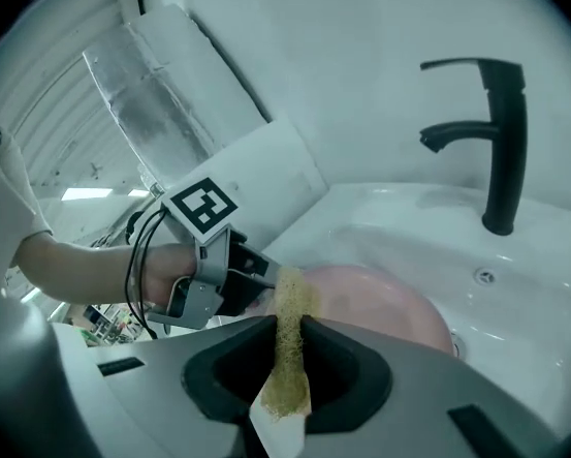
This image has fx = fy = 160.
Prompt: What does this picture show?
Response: It shows a close view of a gripper holding a sponge by a pink dish in a white sink, with a second gripper device at a person's hand on the left.

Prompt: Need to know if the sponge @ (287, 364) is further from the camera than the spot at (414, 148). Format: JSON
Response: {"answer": false}

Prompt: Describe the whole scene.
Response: A gripper at the bottom of the view holds a yellowish sponge in front of a pink dish in a white sink. A black faucet stands on the right. On the left, a person's arm reaches in with another gripper device that has cables and a black-and-white marker on it.

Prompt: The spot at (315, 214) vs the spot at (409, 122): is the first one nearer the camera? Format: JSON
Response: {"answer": false}

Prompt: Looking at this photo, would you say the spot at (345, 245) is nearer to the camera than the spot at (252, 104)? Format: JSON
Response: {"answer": true}

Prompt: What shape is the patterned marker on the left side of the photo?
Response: The marker is square.

